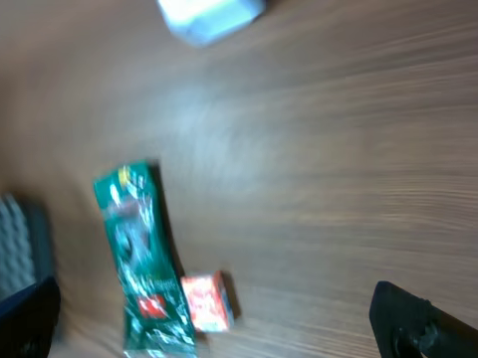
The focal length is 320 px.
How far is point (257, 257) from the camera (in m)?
0.399
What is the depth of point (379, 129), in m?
0.310
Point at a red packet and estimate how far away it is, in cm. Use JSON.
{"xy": [203, 287], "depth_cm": 41.9}
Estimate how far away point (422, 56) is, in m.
0.285
